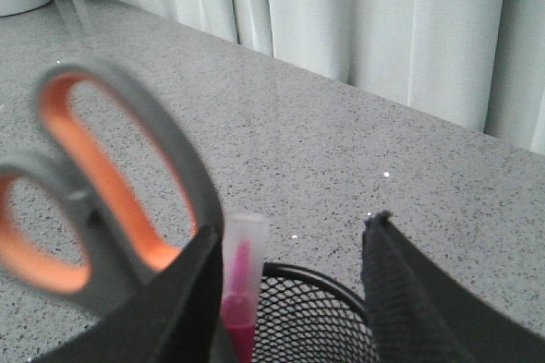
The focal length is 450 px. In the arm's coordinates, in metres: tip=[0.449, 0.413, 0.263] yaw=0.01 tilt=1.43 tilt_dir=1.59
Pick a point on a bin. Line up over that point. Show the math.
Bin: at (307, 318)
Going straight down, the gripper lands: below the picture
Gap right in the picture ≈ -0.002 m
Gap up in the picture ≈ 0.024 m
Picture right, in the arm's axes = (cos(yaw), sin(yaw)) = (cos(0.01), sin(0.01)) = (1.000, 0.010)
Picture up, in the arm's axes = (-sin(yaw), cos(yaw)) = (-0.010, 1.000)
Move = gap right × picture right + gap up × picture up = -0.002 × (1.000, 0.010) + 0.024 × (-0.010, 1.000) = (-0.002, 0.024) m
New position = tip + move = (0.449, 0.413) + (-0.002, 0.024) = (0.447, 0.437) m
Distance to move = √((-0.002)² + 0.024²) = 0.024 m
Lined up before moving (within 0.02 m)? 0.024 ≥ 0.02, so no
